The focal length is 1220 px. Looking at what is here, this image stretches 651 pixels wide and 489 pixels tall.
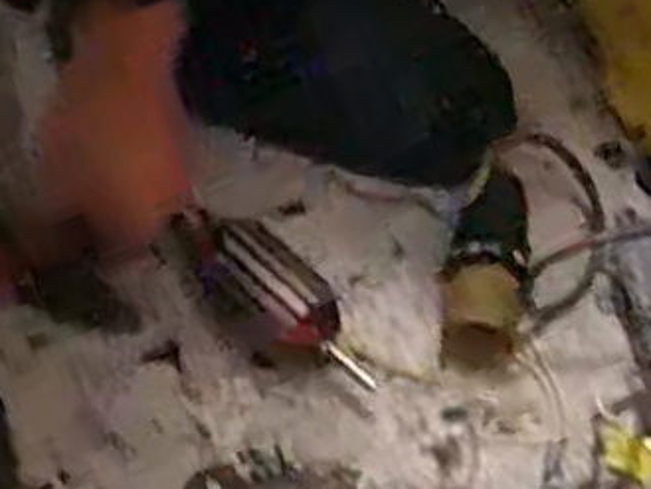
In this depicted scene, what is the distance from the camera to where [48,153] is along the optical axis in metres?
0.709

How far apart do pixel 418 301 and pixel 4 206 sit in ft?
0.801

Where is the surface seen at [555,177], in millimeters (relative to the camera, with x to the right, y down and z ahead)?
(134, -39, 733)

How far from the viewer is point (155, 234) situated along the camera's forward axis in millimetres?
695

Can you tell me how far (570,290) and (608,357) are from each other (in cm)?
4.4

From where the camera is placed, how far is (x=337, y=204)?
721mm

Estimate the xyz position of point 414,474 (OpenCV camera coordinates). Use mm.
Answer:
(48, 123, 654)

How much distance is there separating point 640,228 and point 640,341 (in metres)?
0.065

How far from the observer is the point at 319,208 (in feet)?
2.359

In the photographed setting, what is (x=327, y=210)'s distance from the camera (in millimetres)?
719

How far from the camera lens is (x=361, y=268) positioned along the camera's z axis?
2.309 feet

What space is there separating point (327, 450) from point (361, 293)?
0.316 feet

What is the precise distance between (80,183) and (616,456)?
1.107 ft

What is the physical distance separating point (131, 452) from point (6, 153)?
0.643ft

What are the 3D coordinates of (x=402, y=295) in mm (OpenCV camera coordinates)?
(43, 29, 698)

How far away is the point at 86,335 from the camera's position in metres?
0.670

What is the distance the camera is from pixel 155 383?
2.164 ft

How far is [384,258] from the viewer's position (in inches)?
27.92
